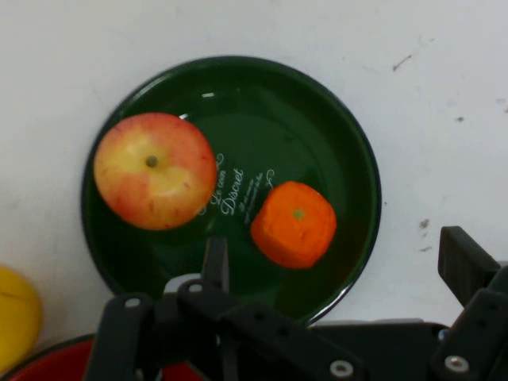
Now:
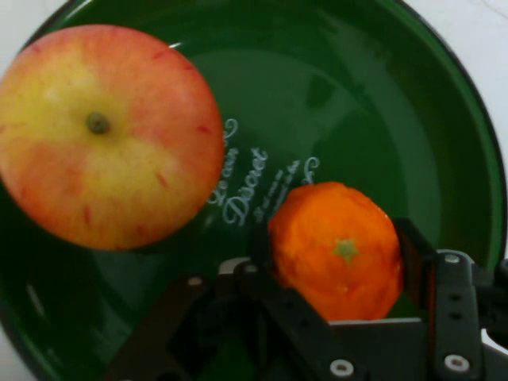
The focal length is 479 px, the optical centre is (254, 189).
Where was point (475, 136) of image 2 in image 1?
[356, 147]
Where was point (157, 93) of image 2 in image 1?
[179, 143]
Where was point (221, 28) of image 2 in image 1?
[208, 103]
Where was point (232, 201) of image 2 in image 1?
[225, 200]
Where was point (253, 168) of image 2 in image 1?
[236, 180]
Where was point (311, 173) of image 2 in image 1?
[270, 179]
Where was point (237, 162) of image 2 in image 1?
[226, 178]
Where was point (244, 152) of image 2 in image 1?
[229, 172]
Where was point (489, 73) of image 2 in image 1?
[370, 109]
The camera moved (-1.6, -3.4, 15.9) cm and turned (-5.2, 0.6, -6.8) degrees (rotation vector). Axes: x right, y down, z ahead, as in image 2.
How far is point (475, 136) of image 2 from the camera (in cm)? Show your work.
In image 1: (356, 147)
Lens distortion: small
With the camera's turn undone = (356, 147) rotated by (5.2, -0.6, 6.8) degrees = (359, 115)
Shift in x = 359 − 475 = -116 px
Pixels from centre = 359 − 254 = 105 px
Depth = (focal length × move right − pixels from centre × move ahead) ÷ shift = (479 × (-1.6) − 105 × 15.9) ÷ (-116) = (-766.4 − 1669.5) ÷ (-116) = -2435.9 ÷ (-116) = 21.0 cm
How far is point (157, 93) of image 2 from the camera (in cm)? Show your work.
In image 1: (179, 143)
Lens distortion: small
With the camera's turn undone = (179, 143) rotated by (5.2, -0.6, 6.8) degrees = (181, 90)
Shift in x = 181 − 157 = 24 px
Pixels from centre = 181 − 254 = -73 px
Depth = (focal length × move right − pixels from centre × move ahead) ÷ shift = (479 × (-1.6) − (-73) × 15.9) ÷ 24 = (-766.4 − (-1160.7)) ÷ 24 = 394.3 ÷ 24 = 16.4 cm
